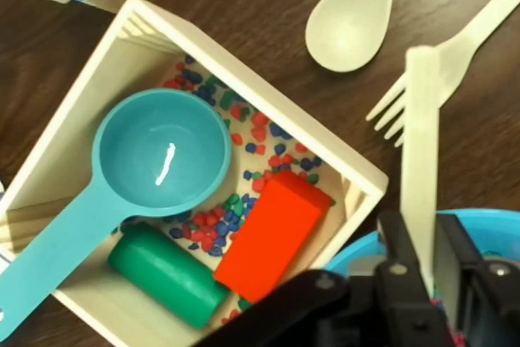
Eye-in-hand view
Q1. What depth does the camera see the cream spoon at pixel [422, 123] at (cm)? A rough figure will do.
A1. 16 cm.

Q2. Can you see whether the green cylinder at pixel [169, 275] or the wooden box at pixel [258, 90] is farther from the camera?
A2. The green cylinder.

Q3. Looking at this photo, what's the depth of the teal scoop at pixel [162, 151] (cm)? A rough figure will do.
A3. 25 cm.

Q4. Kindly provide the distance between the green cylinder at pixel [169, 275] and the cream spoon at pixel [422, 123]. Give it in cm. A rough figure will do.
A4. 16 cm.

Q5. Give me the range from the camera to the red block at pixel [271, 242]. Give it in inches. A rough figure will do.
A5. 10 in.

